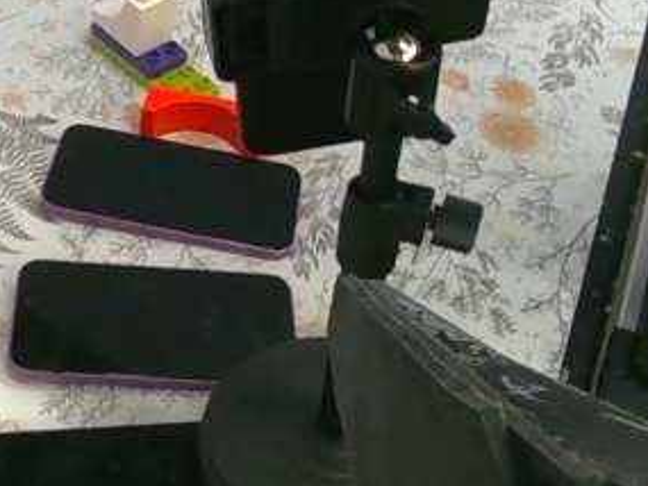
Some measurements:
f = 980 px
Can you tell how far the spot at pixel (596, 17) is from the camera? 30.2 inches.
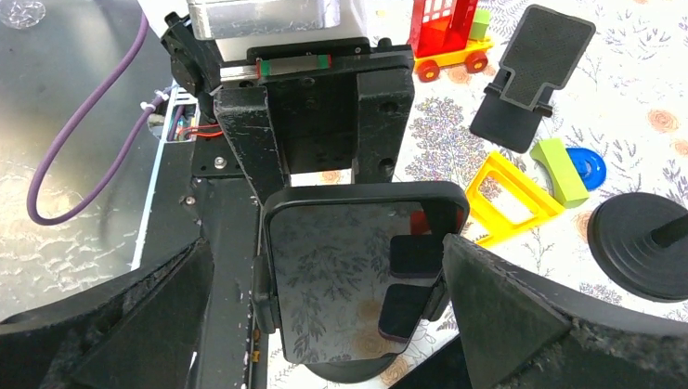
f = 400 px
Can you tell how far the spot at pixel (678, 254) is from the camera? 15.4 inches.
